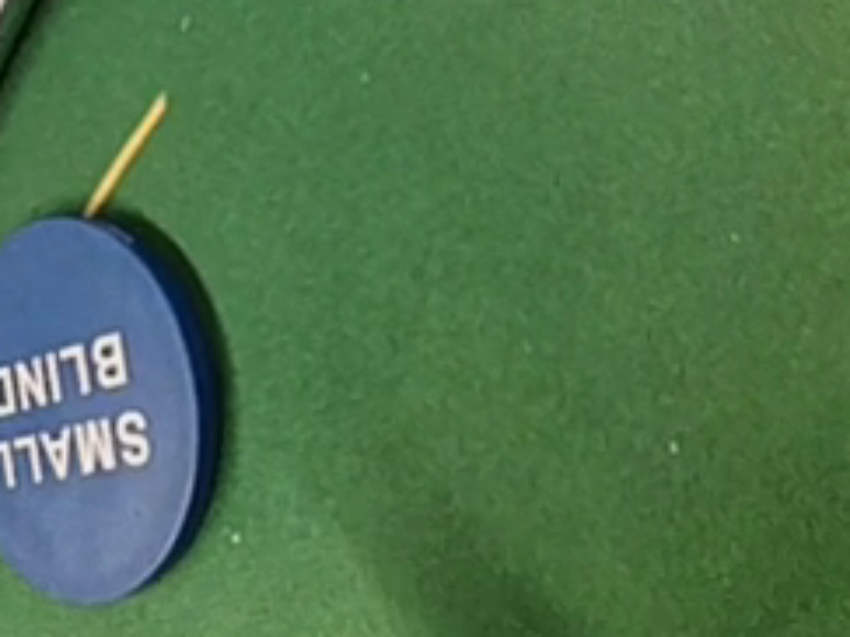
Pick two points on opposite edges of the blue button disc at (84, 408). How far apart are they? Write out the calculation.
Real size ≈ 4.7 cm
Edge pixels: (74, 221), (96, 602)
Size in the image = sqrt((96 - 74)^2 + (602 - 221)^2) = 382 px
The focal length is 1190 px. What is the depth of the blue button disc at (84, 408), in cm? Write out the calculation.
Distance = focal length * real size / size in the image = 1190 * 4.7 / 382 = 14.6 cm
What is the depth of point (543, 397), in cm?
10.7
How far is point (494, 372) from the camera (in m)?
0.11
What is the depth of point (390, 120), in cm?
11.9
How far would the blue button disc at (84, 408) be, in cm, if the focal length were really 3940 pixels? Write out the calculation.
Distance = focal length * real size / size in the image = 3940 * 4.7 / 382 = 48.5 cm
